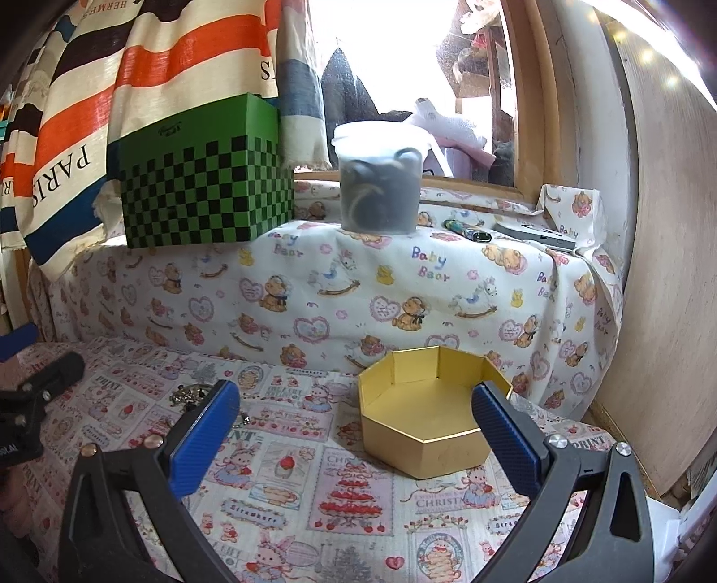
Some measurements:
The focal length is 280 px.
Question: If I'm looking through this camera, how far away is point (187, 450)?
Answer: roughly 6.1 cm

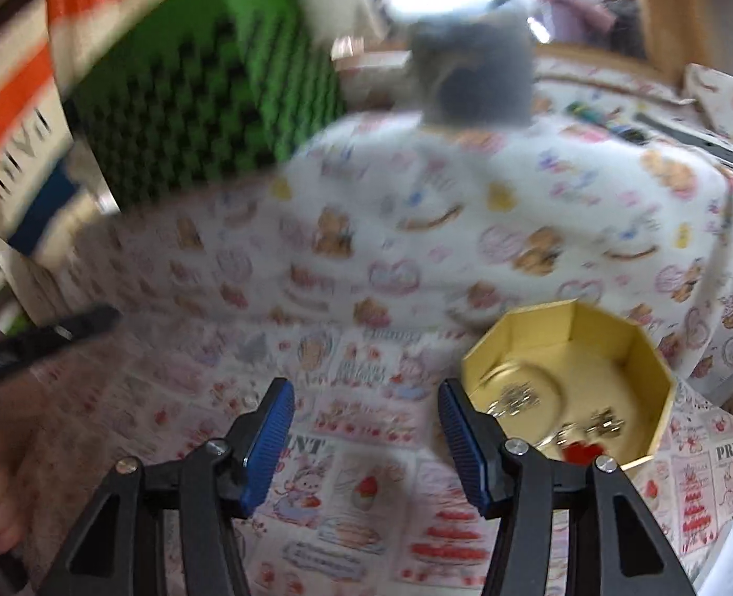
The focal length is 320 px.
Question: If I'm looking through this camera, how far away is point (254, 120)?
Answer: roughly 14.0 cm

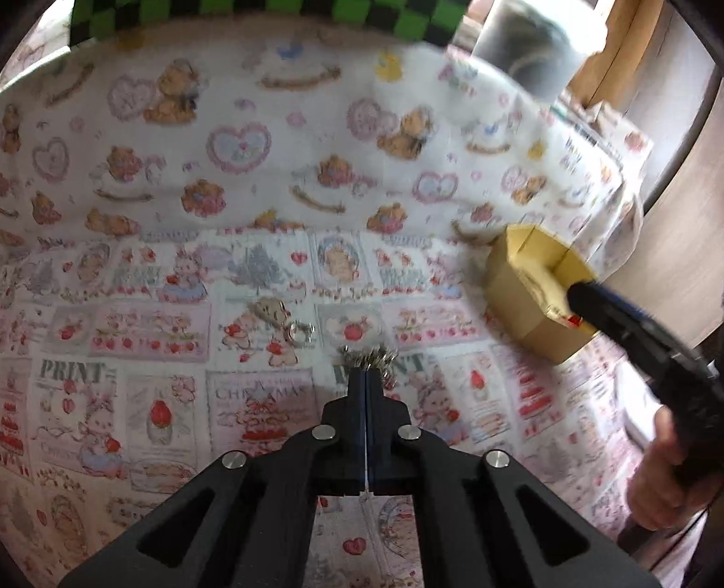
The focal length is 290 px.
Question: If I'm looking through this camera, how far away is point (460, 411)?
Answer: roughly 14.5 cm

